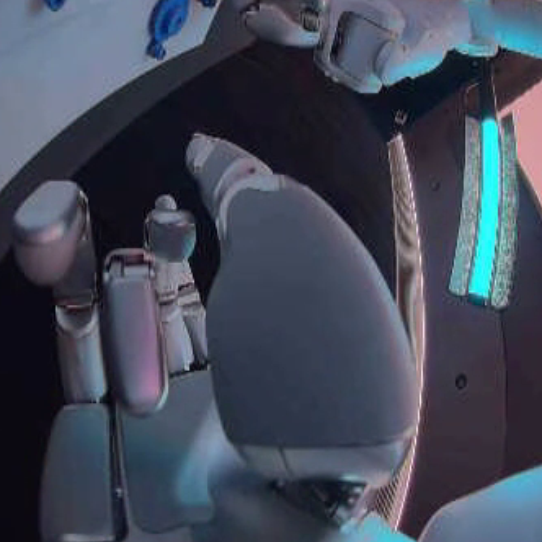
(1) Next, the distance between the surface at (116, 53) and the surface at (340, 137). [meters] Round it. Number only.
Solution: 1.5
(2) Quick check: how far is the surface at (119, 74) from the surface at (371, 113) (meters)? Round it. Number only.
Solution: 2.7
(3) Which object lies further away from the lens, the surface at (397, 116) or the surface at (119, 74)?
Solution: surface at (397, 116)
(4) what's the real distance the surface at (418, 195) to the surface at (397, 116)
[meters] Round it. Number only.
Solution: 1.0
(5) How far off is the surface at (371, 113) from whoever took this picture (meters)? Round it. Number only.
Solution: 2.2
